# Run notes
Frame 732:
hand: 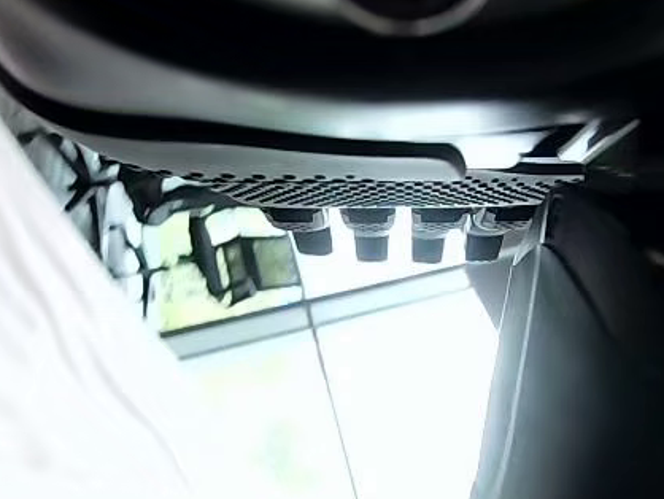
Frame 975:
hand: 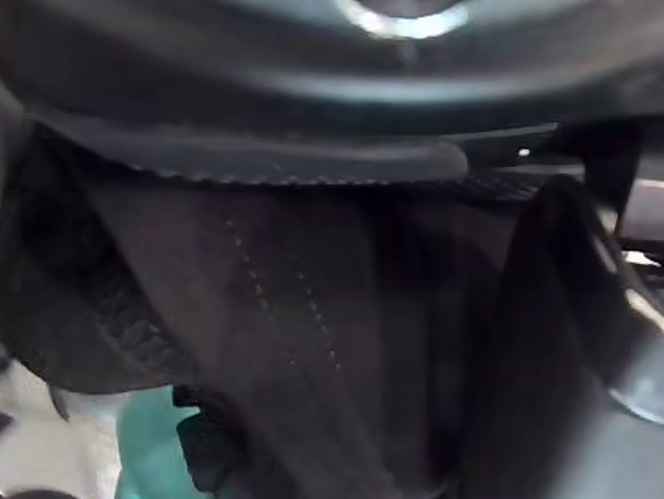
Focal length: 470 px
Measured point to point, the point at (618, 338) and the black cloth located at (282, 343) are 4.9cm apart.
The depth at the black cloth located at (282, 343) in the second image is 7.5cm.
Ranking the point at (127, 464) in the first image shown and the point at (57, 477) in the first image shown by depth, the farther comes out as the point at (127, 464) in the first image shown.
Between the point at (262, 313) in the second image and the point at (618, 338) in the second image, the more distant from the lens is the point at (262, 313) in the second image.
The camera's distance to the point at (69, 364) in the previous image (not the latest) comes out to 51.7cm.
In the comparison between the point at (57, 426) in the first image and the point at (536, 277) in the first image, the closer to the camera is the point at (536, 277) in the first image.
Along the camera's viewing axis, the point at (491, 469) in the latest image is 6.3cm out.
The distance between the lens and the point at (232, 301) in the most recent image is 7.5cm.
